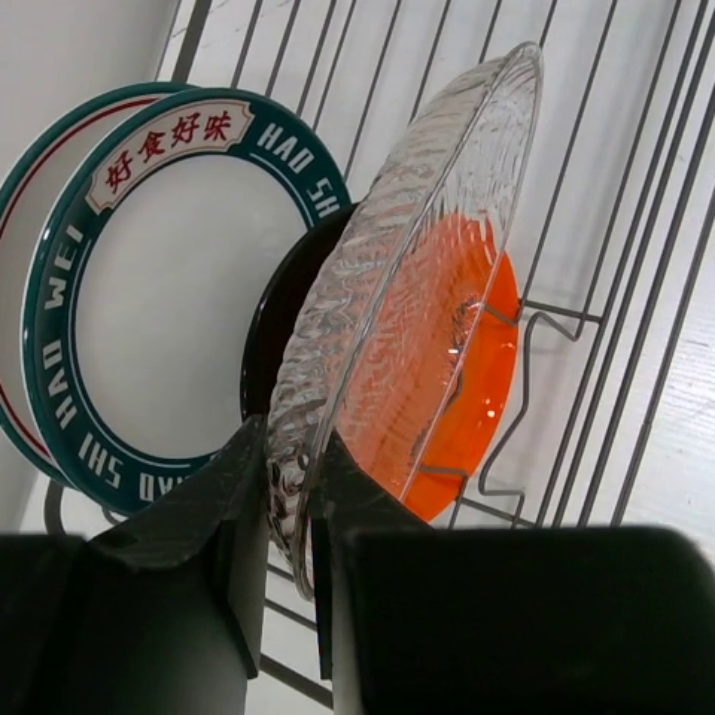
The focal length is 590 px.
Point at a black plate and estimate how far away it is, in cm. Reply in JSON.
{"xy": [285, 294], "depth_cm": 23.1}
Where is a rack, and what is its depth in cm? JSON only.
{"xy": [650, 81], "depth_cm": 31.4}
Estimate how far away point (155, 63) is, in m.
0.464
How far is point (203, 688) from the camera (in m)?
0.071
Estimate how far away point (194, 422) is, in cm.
28.8
